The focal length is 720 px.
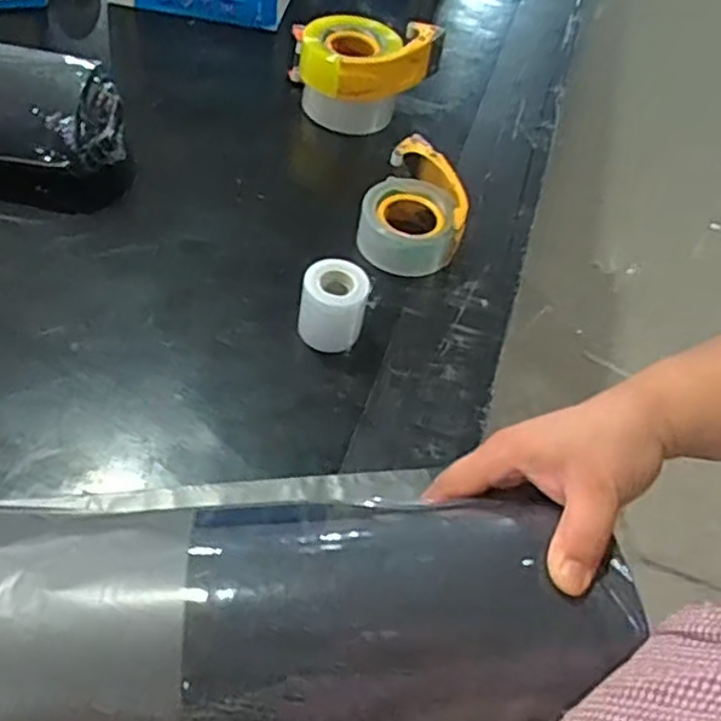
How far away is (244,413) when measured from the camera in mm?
629

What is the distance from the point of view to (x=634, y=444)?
0.417m

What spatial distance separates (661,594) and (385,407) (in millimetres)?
1212

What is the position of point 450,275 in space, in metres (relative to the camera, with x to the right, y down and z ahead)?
(0.094, -0.092, 0.779)

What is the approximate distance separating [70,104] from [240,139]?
229 mm

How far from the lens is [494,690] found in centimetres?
38.0

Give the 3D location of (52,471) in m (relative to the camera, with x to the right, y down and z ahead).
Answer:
(-0.250, 0.090, 0.564)

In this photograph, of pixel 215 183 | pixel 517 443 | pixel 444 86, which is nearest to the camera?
pixel 517 443

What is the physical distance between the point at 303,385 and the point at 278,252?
0.181 meters

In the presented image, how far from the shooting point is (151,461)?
58.3 centimetres

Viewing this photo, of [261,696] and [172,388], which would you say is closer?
[261,696]

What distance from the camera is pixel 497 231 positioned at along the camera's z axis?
0.847m

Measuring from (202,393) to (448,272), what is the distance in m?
0.301

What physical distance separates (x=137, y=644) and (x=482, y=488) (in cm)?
21.0

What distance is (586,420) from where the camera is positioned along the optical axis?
1.415ft

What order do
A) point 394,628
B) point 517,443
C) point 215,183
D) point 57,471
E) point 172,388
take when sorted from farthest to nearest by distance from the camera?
point 215,183 → point 172,388 → point 57,471 → point 517,443 → point 394,628

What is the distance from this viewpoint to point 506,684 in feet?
1.248

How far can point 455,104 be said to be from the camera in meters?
1.028

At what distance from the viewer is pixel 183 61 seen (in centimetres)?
107.5

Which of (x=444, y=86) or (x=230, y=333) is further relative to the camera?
(x=444, y=86)

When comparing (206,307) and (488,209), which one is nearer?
(206,307)

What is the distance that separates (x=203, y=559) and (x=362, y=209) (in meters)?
0.464

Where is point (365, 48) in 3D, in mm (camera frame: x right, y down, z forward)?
(7, -416, 934)
